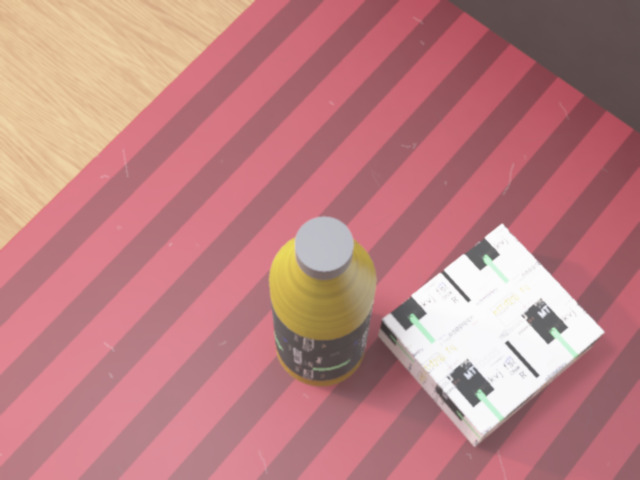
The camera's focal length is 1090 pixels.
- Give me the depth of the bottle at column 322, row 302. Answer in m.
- 0.582 metres
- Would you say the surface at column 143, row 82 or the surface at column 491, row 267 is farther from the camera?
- the surface at column 143, row 82
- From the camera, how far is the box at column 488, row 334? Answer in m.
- 0.689 metres
